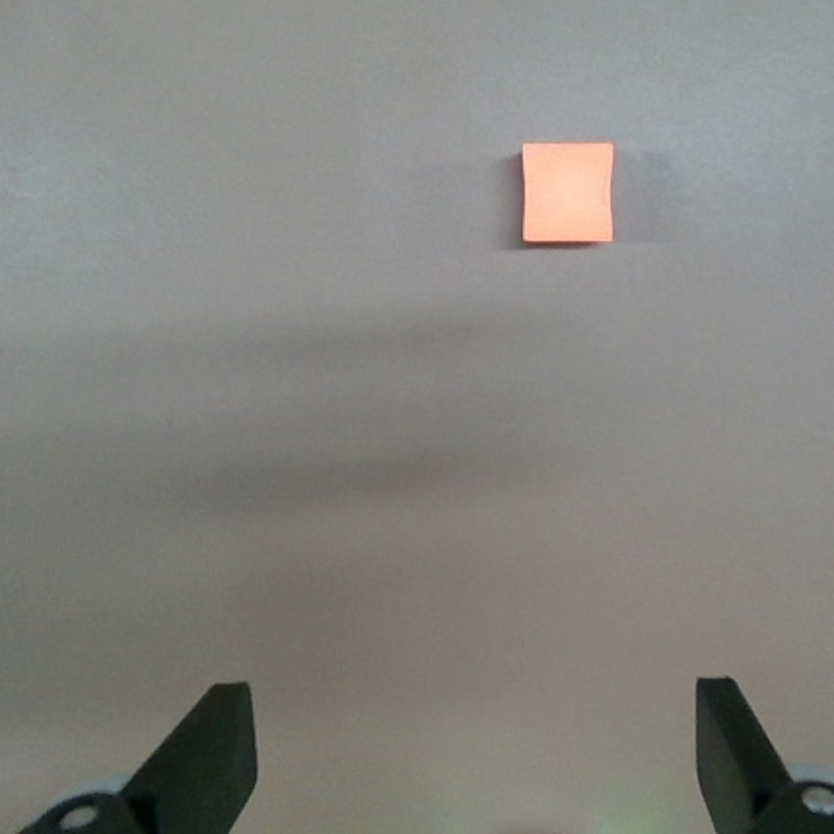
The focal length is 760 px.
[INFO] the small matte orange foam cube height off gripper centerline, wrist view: Up 183 mm
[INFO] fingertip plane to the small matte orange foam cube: 362 mm
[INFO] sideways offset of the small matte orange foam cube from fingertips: Right 41 mm
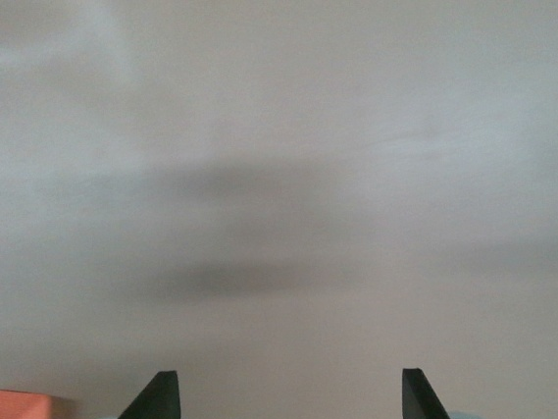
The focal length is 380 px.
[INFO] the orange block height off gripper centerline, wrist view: Down 148 mm
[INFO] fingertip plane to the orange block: 217 mm
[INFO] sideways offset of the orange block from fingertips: Left 292 mm
